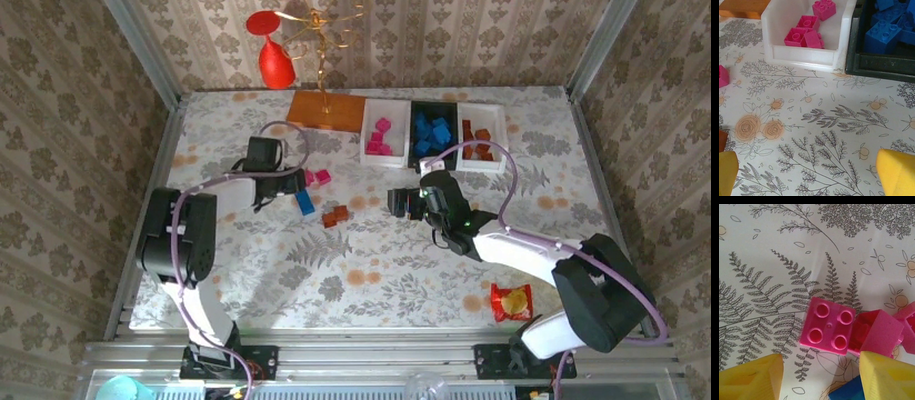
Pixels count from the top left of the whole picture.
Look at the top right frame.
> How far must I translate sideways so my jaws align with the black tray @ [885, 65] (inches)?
Looks like 3.7 inches right.
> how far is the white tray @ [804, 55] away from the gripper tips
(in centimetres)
roughly 15.6 centimetres
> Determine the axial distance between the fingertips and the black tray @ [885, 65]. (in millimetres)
Roughly 112 millimetres.
